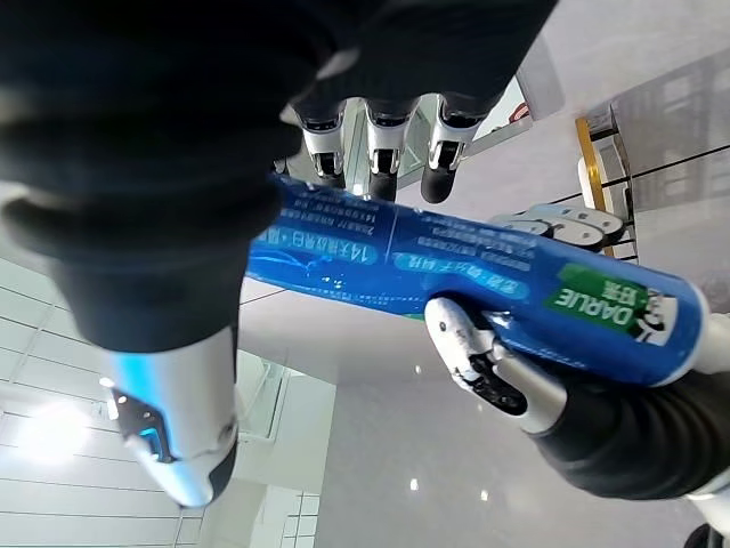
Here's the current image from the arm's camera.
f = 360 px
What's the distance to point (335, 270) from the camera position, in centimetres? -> 14.2
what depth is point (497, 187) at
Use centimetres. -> 73.2
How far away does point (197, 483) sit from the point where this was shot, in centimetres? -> 11.1
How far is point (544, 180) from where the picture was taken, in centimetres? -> 69.8
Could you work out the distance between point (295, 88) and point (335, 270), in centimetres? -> 8.1
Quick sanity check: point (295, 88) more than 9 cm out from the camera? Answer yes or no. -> no
